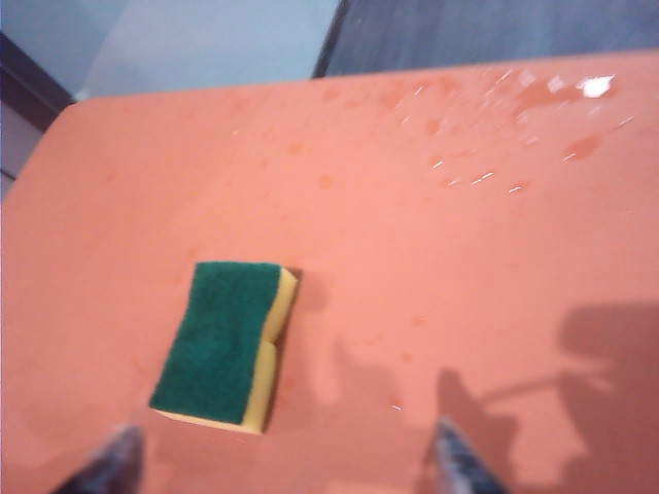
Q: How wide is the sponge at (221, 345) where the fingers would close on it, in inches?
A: roughly 2.7 inches
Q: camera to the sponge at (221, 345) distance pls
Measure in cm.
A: I'd say 30.0 centimeters.
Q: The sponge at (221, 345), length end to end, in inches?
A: It's about 4.1 inches long.
